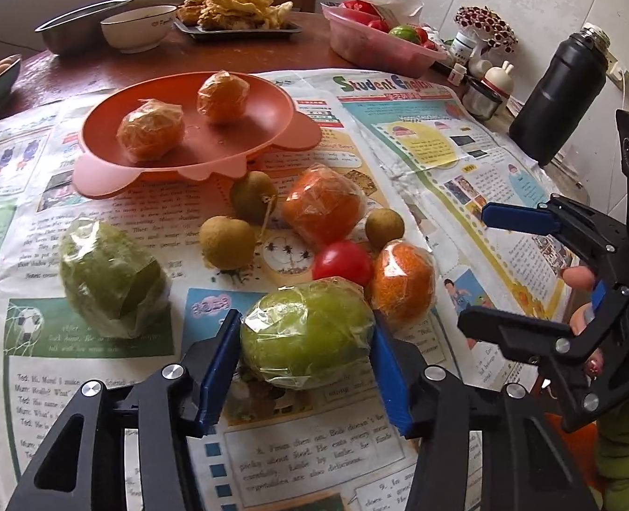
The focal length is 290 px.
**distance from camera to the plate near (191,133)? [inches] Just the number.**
7.3

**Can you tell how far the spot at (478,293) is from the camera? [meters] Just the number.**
0.177

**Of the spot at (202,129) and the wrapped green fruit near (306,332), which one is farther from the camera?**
spot at (202,129)

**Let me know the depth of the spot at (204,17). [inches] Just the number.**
13.1

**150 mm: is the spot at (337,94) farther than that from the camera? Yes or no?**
Yes.

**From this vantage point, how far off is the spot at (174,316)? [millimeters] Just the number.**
120

